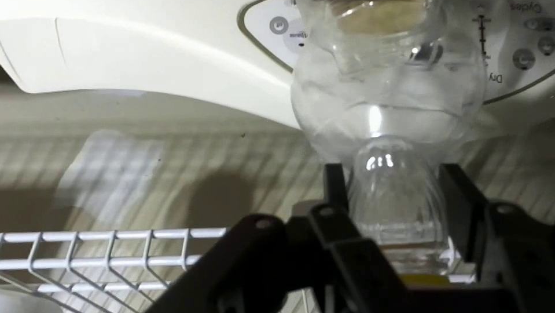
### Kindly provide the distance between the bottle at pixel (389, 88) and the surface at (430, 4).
approx. 4.6 centimetres

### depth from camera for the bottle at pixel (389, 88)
approx. 17.7 centimetres

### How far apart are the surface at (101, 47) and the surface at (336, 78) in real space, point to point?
approx. 34.8 centimetres

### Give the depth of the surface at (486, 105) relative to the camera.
approx. 39.8 centimetres

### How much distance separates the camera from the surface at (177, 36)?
approx. 41.9 centimetres

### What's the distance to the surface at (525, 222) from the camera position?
approx. 11.6 centimetres

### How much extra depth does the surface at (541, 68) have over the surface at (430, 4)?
approx. 20.7 centimetres

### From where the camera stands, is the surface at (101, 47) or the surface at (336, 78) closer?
the surface at (336, 78)

